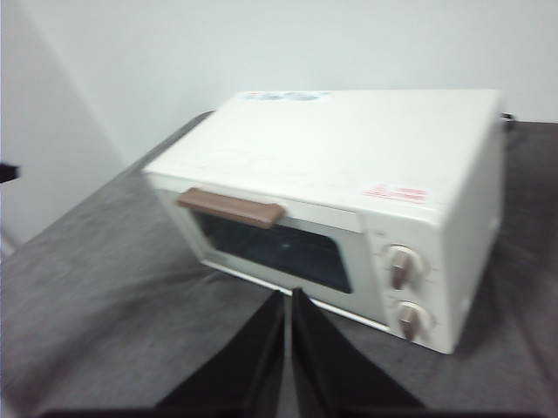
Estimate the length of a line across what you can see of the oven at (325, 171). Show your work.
True span ≈ 40.1 cm
Edge pixels: (196, 125), (497, 232)
Apparent span = √((497 - 196)² + (232 - 125)²) = 319 px
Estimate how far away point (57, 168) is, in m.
1.485
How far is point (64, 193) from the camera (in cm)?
152.5
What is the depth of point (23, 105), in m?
1.346
